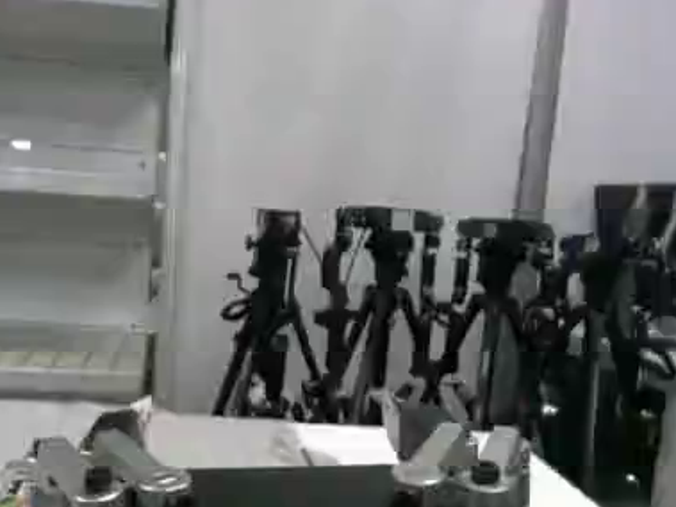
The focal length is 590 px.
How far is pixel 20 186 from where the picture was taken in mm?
1013

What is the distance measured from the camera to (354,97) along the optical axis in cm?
177.2

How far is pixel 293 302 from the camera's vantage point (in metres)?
1.15

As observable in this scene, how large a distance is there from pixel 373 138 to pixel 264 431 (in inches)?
48.87

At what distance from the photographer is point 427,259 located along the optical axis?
148.5cm

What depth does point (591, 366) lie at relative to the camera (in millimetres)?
1442

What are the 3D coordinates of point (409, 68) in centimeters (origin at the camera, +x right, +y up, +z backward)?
(20.1, 53.7, -181.0)

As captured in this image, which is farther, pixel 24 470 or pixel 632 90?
pixel 632 90

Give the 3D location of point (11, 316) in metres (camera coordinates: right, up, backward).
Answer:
(-0.791, -0.151, -1.334)

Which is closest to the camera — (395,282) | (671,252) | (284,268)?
(284,268)

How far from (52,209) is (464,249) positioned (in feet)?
3.39

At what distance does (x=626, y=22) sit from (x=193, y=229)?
1.45 meters

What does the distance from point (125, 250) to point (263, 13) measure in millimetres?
787

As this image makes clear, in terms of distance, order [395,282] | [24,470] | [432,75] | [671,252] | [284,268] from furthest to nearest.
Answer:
[432,75] → [671,252] → [395,282] → [284,268] → [24,470]

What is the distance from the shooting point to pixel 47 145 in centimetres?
136.7

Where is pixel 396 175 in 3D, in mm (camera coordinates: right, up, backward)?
(168, 228, -1820)

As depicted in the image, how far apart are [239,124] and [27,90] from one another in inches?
22.28

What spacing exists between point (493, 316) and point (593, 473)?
1.339 feet

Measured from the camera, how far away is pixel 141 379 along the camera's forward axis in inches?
41.55

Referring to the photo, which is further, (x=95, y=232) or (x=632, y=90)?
(x=632, y=90)

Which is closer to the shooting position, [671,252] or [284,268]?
[284,268]

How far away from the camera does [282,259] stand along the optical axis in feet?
3.98

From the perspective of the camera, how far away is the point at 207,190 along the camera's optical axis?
1652mm
